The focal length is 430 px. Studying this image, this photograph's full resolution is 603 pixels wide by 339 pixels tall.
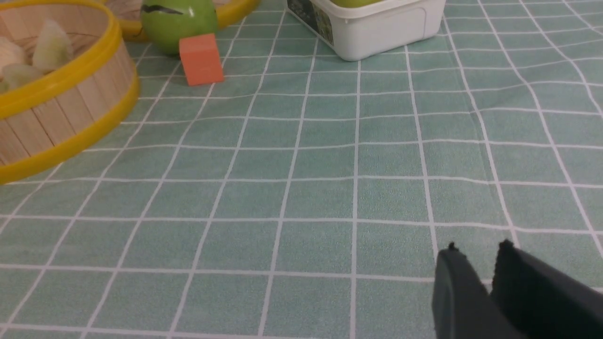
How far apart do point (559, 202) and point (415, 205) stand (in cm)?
8.9

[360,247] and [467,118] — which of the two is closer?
[360,247]

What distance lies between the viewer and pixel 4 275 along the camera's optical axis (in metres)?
0.267

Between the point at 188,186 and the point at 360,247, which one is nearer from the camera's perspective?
the point at 360,247

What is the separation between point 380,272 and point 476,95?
7.74 inches

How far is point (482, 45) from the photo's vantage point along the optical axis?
42.1 centimetres

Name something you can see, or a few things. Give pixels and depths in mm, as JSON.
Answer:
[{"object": "steamer", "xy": [61, 113], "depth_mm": 328}]

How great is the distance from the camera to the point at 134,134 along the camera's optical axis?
14.39 inches

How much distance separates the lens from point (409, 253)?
0.254m

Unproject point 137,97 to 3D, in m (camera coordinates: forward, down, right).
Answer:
(0.409, -0.076, -0.164)

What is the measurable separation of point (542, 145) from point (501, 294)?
0.246 m

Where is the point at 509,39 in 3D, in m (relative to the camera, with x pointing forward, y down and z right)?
(0.425, -0.137, 0.196)

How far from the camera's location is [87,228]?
28.9cm

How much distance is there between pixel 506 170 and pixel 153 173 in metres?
0.256

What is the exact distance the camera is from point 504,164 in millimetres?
300

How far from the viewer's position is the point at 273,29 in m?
0.497

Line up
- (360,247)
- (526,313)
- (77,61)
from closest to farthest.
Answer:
(526,313) → (360,247) → (77,61)

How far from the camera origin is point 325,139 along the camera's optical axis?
0.339m
